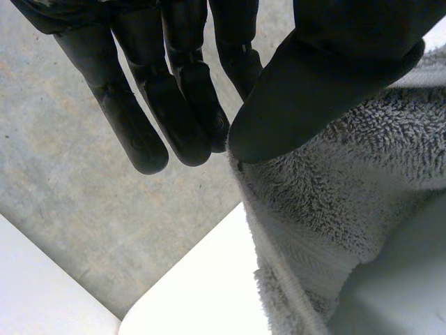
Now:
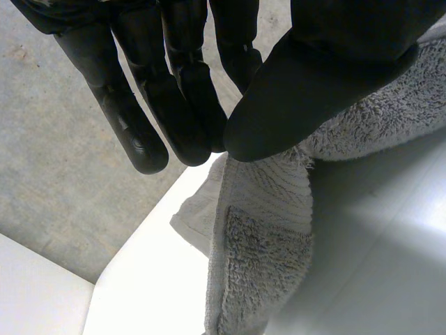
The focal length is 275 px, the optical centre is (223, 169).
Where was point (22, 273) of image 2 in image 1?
[61, 300]
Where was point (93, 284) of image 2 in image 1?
[120, 320]
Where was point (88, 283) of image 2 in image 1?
[115, 318]
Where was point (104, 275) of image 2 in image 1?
[131, 313]
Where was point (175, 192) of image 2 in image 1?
[212, 241]
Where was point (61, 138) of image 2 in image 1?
[116, 175]
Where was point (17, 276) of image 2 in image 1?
[56, 303]
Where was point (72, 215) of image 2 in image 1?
[112, 248]
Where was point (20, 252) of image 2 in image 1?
[61, 278]
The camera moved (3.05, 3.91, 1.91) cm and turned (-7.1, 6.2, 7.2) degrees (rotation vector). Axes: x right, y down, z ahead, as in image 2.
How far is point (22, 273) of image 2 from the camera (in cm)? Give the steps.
Same point in image 1: (61, 300)
Lens distortion: small
With the camera's turn undone = (61, 300) rotated by (7.1, -6.2, -7.2) degrees = (45, 289)
Shift in x = 45 - 22 = 23 px
Pixels from centre = 45 - 223 = -178 px
Depth = (focal length * move right - pixels from centre * move ahead) / shift = (275 * 3.05 - (-178) * 1.91) / 23 = (838.75 - (-339.98)) / 23 = 1178.73 / 23 = 51.2 cm
